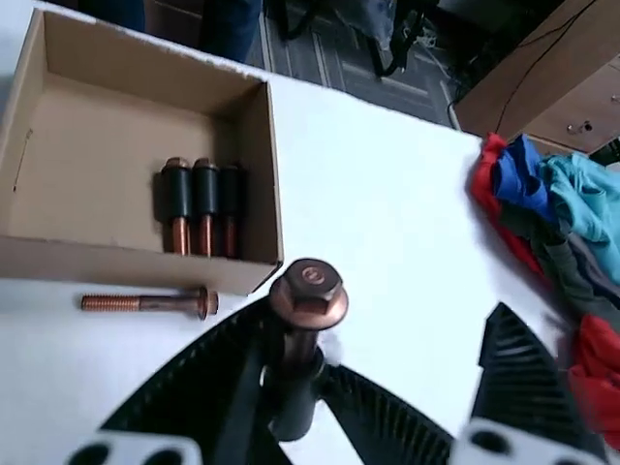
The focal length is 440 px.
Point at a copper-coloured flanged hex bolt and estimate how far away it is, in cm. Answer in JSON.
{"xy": [203, 304], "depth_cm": 27.0}
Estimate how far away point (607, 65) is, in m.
1.42
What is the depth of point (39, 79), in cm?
28.3
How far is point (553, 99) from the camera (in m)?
1.56
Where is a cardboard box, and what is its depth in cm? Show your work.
Pixel: (107, 104)
Endpoints: (135, 284), (152, 43)
Size in pixels = sqrt((152 - 135)^2 + (284 - 43)^2) = 242 px
True size: about 16.4 cm
Depth = focal length * true size / size in pixels = 440 * 16.4 / 242 = 29.8 cm
